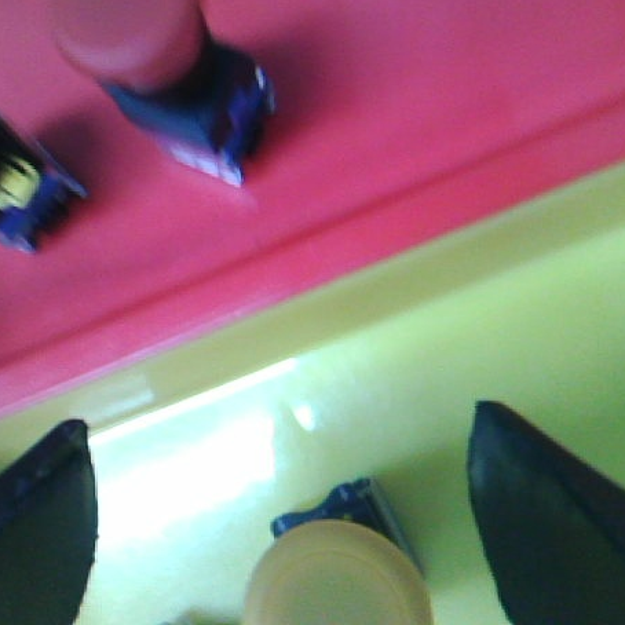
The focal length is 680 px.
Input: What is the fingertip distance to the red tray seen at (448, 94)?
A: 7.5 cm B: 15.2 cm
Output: B
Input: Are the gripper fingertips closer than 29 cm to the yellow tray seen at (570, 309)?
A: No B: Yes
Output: B
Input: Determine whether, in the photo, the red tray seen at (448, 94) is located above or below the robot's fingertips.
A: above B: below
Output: A
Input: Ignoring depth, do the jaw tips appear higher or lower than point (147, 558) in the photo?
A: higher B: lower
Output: A
